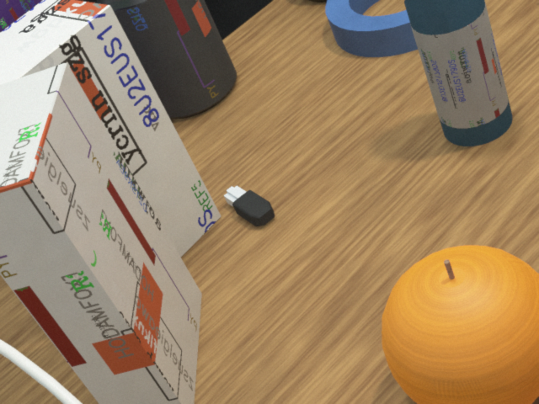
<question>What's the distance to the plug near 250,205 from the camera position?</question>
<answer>~60.4cm</answer>
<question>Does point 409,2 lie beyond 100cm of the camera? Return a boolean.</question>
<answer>False</answer>
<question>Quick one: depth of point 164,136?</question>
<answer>~57.5cm</answer>
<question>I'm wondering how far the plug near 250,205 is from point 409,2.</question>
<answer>~16.4cm</answer>
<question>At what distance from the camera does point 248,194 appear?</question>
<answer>~61.5cm</answer>
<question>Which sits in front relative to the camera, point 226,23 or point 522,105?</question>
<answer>Point 522,105</answer>
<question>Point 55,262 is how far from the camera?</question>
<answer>~42.5cm</answer>
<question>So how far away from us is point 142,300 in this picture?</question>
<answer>~47.8cm</answer>
